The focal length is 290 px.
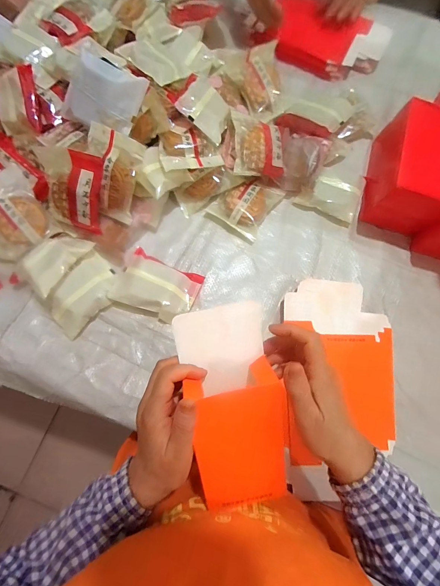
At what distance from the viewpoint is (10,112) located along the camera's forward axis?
0.458 metres

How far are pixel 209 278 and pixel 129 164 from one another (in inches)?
8.16

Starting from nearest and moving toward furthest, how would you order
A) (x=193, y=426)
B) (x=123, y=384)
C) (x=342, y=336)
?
(x=193, y=426) < (x=123, y=384) < (x=342, y=336)

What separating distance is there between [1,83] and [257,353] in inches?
22.08

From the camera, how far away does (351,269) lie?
1.655 ft

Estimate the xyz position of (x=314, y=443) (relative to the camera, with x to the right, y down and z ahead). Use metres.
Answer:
(0.087, 0.141, 0.273)

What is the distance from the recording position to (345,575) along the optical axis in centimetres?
21.3

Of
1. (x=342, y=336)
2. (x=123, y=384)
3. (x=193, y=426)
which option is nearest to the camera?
(x=193, y=426)

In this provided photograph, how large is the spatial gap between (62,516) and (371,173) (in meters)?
0.654

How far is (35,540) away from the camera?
280 millimetres

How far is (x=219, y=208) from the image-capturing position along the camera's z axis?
19.79 inches

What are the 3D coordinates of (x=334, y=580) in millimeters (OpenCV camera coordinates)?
(81, 205, 204)

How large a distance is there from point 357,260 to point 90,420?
1002 mm

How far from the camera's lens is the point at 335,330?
0.466 m

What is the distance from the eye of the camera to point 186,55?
20.47 inches

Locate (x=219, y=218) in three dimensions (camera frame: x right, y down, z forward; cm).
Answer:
(-0.2, -12.4, 50.3)

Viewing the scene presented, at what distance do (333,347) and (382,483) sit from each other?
8.09 inches

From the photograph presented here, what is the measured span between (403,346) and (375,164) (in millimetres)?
303

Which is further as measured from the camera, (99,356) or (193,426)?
(99,356)

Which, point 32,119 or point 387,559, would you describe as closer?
point 387,559

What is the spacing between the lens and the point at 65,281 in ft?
1.438

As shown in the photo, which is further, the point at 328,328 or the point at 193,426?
the point at 328,328

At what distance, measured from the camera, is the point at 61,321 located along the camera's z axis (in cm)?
43.5
